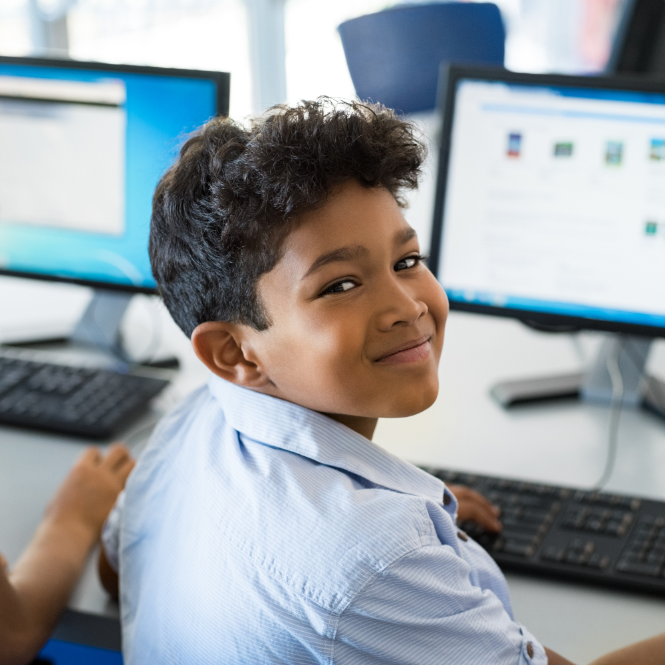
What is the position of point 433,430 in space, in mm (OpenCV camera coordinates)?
(142, 138, 1060)

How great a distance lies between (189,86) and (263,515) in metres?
0.70

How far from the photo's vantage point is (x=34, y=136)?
1144 millimetres

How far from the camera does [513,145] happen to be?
1.03m

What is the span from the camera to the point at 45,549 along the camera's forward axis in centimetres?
77

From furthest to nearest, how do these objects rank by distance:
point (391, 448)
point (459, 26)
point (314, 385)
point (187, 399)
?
point (459, 26) > point (391, 448) > point (187, 399) > point (314, 385)

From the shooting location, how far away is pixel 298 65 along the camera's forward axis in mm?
4180

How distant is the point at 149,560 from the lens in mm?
681

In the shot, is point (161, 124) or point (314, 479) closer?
point (314, 479)

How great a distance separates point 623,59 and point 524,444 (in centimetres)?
84

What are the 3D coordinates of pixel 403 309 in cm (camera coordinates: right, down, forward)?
(6, -2, 64)

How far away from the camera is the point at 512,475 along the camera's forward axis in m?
0.94

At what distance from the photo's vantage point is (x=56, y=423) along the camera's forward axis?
1.01 meters

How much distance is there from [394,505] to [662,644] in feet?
0.92

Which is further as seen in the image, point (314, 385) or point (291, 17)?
point (291, 17)

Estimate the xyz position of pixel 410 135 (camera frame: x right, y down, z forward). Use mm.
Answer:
(80, -201, 769)

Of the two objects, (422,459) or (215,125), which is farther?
(422,459)

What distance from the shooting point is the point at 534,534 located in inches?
30.8

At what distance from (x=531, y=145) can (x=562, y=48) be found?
12.0 feet

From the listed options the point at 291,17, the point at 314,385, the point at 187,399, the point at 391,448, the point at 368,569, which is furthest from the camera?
the point at 291,17

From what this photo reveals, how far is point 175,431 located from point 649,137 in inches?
27.5

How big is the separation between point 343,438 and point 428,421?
449 mm

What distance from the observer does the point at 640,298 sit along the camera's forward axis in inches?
39.9
